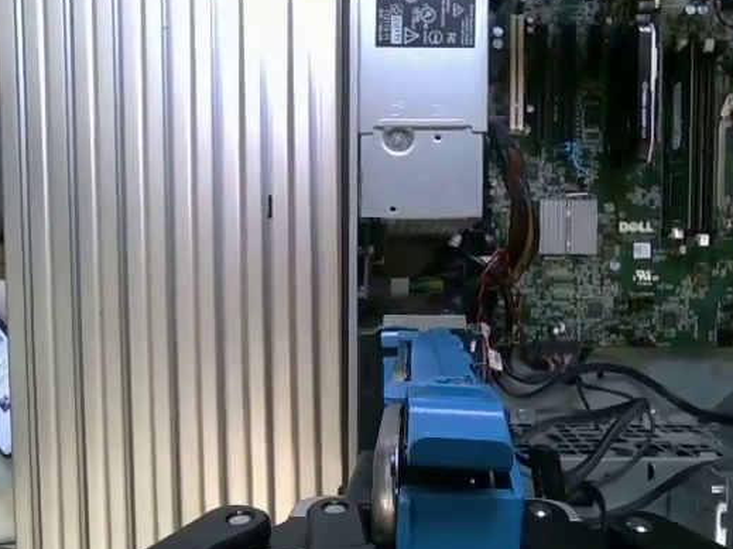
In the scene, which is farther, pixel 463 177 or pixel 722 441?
pixel 722 441

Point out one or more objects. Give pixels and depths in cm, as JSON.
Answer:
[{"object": "blue carrier", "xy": [448, 481], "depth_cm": 10.9}]

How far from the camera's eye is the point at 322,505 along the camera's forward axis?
0.11 metres

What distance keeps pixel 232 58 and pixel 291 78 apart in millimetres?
50

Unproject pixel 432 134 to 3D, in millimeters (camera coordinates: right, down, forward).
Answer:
(33, -70, 283)

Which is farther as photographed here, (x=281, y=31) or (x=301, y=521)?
(x=281, y=31)

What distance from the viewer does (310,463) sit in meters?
0.44

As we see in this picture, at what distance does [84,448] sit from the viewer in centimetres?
45.1

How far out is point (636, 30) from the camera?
1.190 feet

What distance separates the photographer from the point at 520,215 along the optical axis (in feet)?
1.17

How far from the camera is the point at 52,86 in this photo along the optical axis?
0.46 meters

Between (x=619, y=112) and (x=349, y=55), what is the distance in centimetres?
21.4

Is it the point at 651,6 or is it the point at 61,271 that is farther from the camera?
the point at 61,271

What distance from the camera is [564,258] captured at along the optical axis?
1.388 feet

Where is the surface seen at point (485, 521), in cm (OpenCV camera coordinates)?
(2.2, 4.7, 10.3)

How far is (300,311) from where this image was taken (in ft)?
1.48

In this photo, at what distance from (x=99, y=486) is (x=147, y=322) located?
0.452 ft

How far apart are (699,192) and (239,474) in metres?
0.41
